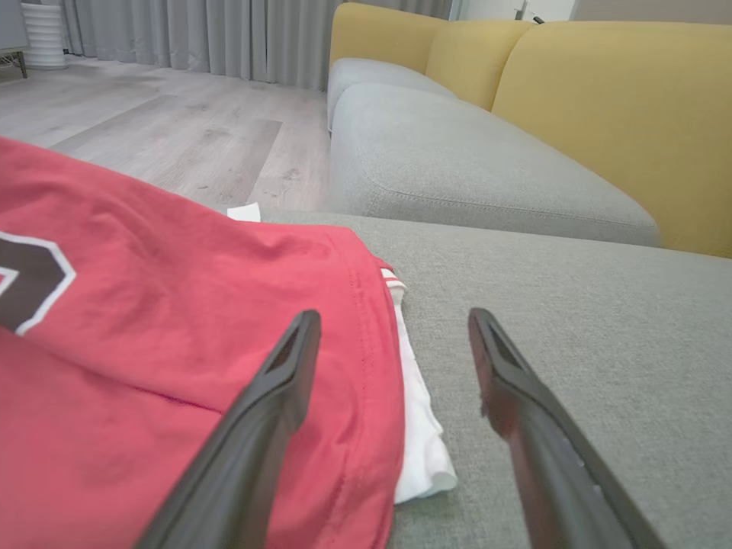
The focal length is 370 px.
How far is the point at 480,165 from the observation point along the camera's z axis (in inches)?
24.34

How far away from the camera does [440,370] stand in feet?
0.59

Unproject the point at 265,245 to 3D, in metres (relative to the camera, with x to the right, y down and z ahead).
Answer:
(-0.056, -0.016, 0.215)

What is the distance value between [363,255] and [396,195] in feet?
1.13

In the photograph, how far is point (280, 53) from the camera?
3.16 meters

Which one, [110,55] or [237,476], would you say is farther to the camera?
[110,55]

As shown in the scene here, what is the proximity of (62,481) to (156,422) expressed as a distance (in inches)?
1.07

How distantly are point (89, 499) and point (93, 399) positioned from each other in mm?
29

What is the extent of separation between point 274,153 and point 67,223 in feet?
5.29

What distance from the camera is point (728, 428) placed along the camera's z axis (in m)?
0.17

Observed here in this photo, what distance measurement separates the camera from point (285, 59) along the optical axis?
3.18 metres

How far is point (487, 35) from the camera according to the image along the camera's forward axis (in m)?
1.58

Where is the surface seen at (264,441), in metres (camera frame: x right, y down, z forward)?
(-0.019, 0.031, 0.068)

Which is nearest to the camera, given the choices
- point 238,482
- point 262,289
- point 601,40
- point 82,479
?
point 238,482

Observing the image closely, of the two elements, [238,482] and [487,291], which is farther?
[487,291]

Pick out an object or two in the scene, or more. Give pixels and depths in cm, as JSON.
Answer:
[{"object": "yellow backrest", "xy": [666, 115], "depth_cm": 69.0}]

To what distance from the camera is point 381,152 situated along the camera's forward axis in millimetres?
641

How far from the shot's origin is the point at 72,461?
0.11m
